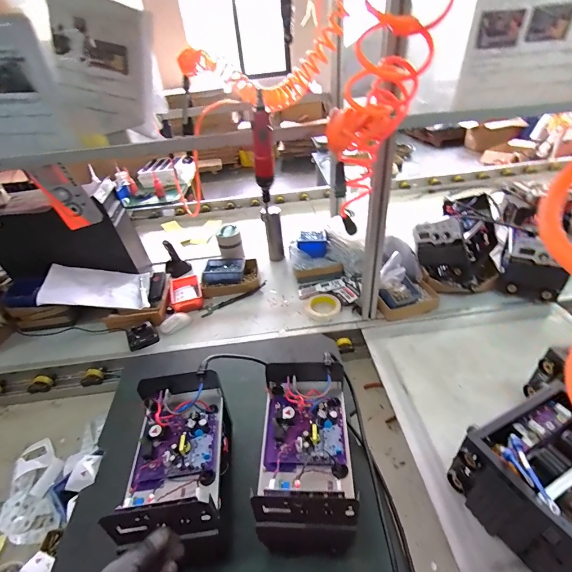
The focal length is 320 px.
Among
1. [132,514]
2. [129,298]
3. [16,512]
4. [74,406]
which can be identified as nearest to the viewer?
[132,514]

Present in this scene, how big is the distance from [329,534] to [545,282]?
2.945 feet

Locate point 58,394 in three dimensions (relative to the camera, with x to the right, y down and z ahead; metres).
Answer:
(-0.635, 0.304, 0.895)

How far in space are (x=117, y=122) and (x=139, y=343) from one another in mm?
579

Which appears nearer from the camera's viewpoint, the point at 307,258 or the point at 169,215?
the point at 307,258

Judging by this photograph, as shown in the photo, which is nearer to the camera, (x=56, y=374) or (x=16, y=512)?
(x=16, y=512)

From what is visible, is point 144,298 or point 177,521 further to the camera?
point 144,298

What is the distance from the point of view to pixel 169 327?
3.163ft

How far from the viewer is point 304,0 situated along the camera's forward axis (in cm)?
89.3

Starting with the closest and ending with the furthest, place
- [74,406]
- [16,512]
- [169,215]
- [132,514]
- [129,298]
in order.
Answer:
[132,514], [16,512], [74,406], [129,298], [169,215]

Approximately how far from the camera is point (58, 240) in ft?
3.182

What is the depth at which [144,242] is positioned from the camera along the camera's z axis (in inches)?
63.78

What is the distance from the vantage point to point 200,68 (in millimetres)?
986

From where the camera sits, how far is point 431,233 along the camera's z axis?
975mm

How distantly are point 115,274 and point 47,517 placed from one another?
0.667m

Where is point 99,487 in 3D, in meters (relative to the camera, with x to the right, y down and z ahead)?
(-0.373, 0.402, 0.641)

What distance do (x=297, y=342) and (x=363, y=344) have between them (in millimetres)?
194

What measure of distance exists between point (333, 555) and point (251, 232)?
138.0 cm

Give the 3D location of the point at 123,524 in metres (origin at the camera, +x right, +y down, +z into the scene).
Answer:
(-0.228, 0.333, 0.448)

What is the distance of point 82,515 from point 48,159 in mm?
680

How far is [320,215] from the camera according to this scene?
176.2cm

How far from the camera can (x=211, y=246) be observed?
1.553 metres

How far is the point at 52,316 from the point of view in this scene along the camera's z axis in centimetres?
97.2
